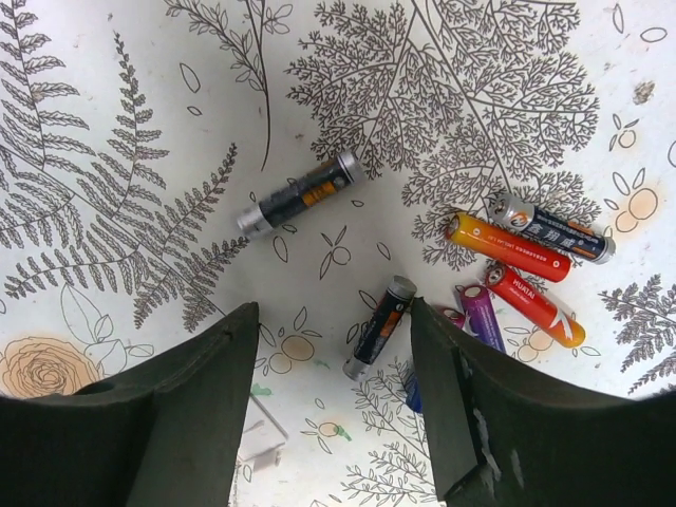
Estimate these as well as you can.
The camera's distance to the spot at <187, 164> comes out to 13.1 centimetres.
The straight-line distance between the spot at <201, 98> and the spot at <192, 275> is 5.9 centimetres.
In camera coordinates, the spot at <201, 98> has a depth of 12.4 centimetres.
